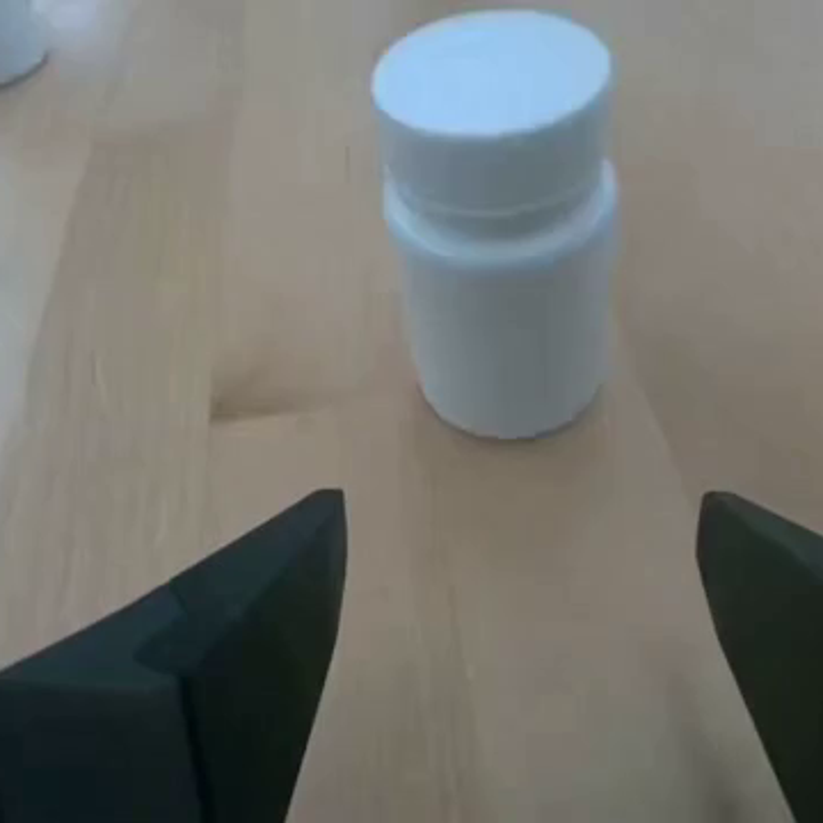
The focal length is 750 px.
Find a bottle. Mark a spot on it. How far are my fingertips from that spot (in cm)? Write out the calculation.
Where the fingertips would meet: at (532, 545), depth ~ 10.9 cm
Bottle: at (490, 83), depth ~ 11.3 cm
Forward = object depth - fingertip depth = 11.3 - 10.9 = 0.4 cm
Right of the fingertips ~ -0.6 cm
Down from the fingertips ~ -6.9 cm
Straight-line distance = sqrt(forward**2 + right**2 + down**2) = sqrt(0.4**2 + (-0.6)**2 + (-6.9)**2) = 6.9 cm
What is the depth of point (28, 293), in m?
0.205
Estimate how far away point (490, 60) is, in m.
0.117
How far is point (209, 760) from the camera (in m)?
0.062
